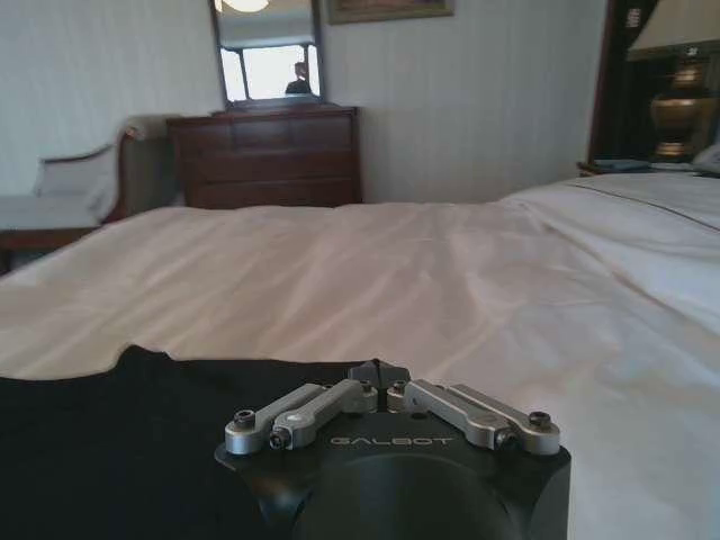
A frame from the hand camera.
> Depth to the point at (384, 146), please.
3.14 m
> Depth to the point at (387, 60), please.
2.93 m
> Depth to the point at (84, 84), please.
3.06 m
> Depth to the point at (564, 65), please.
2.90 m
